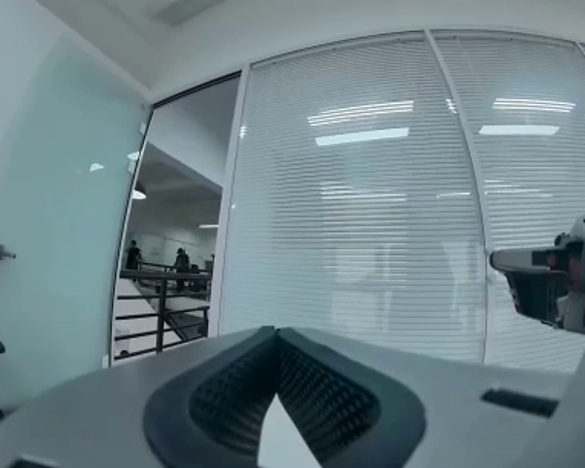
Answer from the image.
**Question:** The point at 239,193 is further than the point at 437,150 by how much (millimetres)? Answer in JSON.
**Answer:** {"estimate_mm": 233}

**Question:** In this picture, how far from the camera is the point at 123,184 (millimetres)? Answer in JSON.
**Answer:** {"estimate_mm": 1394}

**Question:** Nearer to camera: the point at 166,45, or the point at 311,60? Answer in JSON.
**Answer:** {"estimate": "point at 311,60"}

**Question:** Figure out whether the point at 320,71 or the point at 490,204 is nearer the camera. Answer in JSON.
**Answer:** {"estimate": "point at 490,204"}

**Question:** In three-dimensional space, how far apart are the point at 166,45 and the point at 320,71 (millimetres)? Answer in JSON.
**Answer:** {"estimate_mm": 1854}

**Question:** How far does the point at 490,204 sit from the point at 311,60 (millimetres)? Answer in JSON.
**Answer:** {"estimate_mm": 1213}

